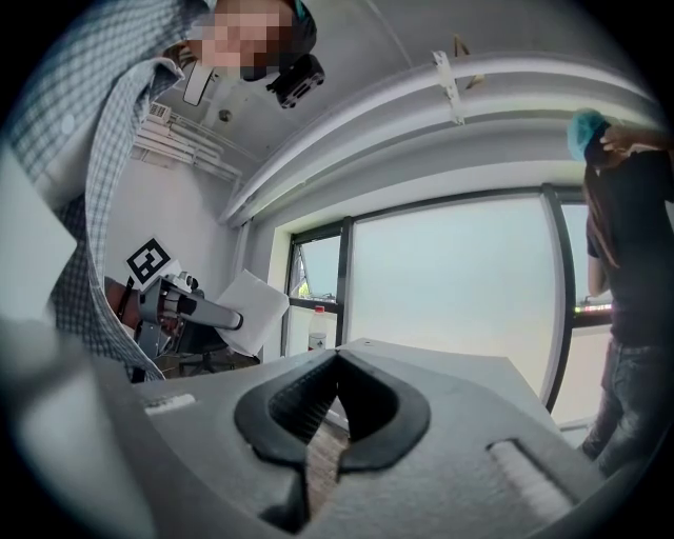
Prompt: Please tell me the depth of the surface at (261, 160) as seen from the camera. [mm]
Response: 2263

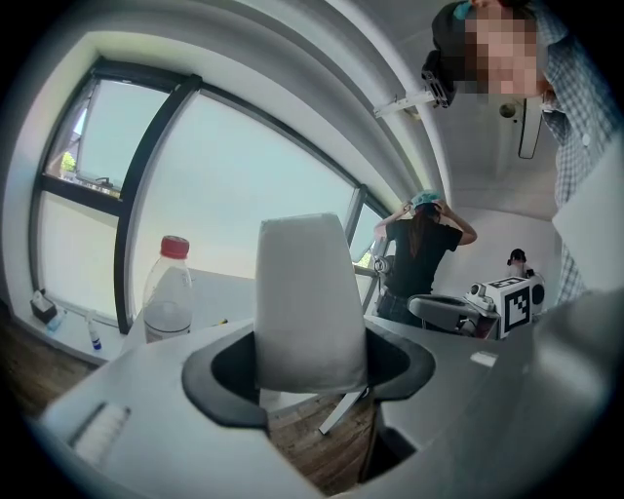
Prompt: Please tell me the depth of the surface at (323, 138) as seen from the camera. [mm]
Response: 923

